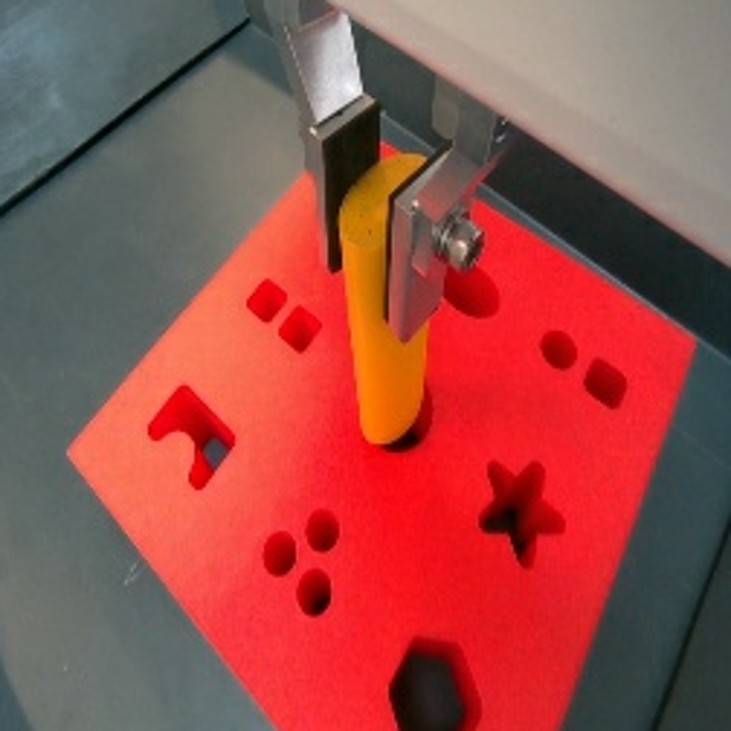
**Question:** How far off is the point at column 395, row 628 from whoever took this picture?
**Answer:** Close to 18.5 centimeters.

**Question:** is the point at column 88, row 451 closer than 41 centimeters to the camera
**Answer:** yep

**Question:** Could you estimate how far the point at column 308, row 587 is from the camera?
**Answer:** The camera is 20.1 centimeters from the point at column 308, row 587.

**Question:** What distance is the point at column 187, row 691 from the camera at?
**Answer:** That's 22.3 centimeters.

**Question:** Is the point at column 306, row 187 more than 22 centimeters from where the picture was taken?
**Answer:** yep

